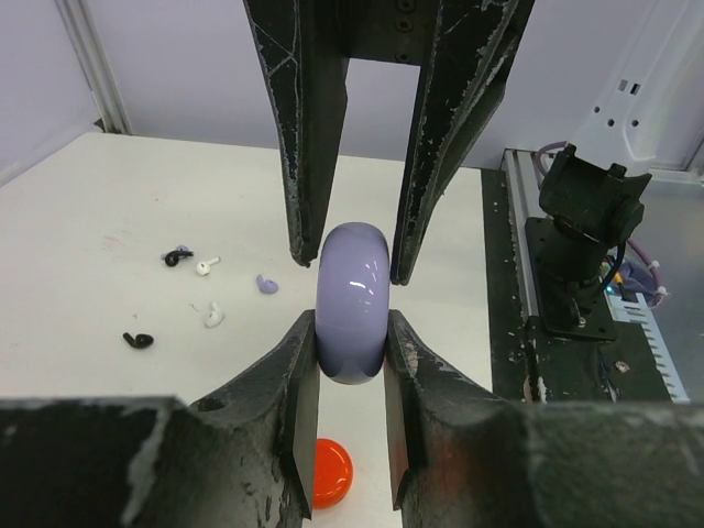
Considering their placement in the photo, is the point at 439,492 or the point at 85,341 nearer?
the point at 439,492

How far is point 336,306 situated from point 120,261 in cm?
48.0

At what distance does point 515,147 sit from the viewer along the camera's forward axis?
2.399 ft

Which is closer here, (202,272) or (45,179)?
(202,272)

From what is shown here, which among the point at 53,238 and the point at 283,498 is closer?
the point at 283,498

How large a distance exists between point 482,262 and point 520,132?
319 millimetres

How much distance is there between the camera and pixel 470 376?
1.287 feet

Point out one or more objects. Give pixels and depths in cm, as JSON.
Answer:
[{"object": "lavender case", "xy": [352, 275], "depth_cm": 11.6}]

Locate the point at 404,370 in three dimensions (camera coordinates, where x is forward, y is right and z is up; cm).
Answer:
(9.3, 1.0, -2.3)

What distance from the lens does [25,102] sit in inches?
25.76

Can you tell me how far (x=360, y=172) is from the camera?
672 mm

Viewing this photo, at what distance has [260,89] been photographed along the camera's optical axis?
0.742 metres

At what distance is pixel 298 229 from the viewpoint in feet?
0.403

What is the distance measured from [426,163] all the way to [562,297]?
0.403 metres

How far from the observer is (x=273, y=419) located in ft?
0.213

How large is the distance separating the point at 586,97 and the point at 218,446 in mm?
769

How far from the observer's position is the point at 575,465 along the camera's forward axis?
0.031 m

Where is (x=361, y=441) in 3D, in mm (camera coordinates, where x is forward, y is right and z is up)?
(345, 2, -144)
